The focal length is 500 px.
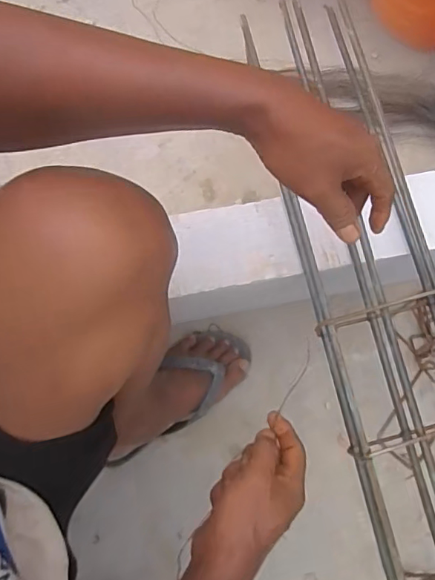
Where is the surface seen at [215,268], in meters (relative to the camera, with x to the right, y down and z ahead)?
(0.002, -0.029, 0.603)

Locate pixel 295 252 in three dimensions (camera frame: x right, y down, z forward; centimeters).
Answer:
(9.8, -4.8, 59.5)

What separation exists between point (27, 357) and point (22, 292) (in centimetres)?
4.6

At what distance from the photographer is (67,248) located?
0.311 meters

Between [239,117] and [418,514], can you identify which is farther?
[418,514]

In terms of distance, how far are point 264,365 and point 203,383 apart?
119 millimetres

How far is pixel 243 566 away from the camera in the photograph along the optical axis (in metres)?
0.394

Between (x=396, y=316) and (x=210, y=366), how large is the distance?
1.007ft

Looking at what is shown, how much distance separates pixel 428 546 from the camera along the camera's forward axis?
726 mm

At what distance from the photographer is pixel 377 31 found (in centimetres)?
87.2

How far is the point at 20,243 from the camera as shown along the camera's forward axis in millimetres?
319

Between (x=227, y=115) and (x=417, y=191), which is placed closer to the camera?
(x=227, y=115)

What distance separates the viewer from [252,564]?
405 millimetres

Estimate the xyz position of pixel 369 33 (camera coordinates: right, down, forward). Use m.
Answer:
(0.290, -0.494, 0.876)

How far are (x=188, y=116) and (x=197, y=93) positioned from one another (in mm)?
16

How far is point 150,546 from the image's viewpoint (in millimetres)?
773

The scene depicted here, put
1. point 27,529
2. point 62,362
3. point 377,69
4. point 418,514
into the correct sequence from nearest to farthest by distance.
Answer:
1. point 62,362
2. point 27,529
3. point 418,514
4. point 377,69

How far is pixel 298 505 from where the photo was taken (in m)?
0.440

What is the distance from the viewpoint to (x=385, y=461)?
0.739 meters

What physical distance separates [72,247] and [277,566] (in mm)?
620

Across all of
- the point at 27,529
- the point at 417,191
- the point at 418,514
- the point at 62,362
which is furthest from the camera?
the point at 418,514

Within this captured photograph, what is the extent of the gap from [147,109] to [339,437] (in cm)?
60.7

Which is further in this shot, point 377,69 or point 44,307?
point 377,69
